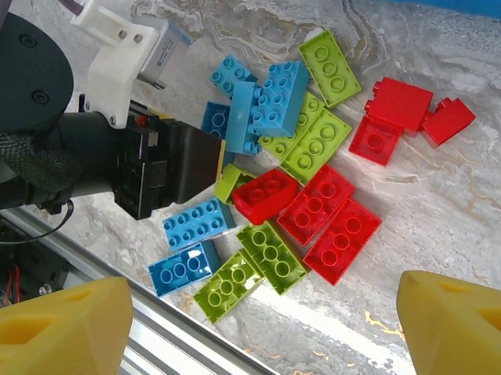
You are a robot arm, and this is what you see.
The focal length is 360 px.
Operator: Which vertical rule-of-thirds line is the small red lego at (x=327, y=191) nearer to: left or right?
Robot: Right.
Operator: Putting the small red lego at (x=327, y=191) and the light blue brick at (x=194, y=264) in a lunchbox without changing their sideways order in the image, on which side does the small red lego at (x=327, y=191) end up: right or left?
Robot: Right.
Operator: Sweeping your gaze from the left side of the picture, which of the lime green brick at (x=335, y=79) or the light blue brick at (x=194, y=264) would you notice later?
Robot: The lime green brick.
Operator: Of right or left, which half of the picture lacks the lime green brick at (x=335, y=79)?
Robot: Left.
